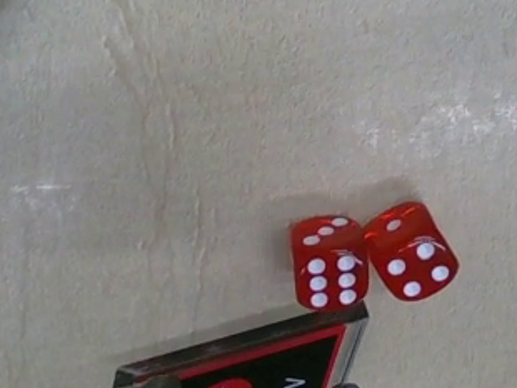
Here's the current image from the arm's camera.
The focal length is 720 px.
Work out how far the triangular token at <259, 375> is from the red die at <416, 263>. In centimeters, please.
They're about 5.6cm apart.
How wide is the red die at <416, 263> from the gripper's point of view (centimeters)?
About 1.8cm, judging by the image.
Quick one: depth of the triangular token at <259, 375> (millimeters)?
Close to 197mm.
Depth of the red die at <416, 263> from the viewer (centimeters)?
Its depth is about 16.9cm.
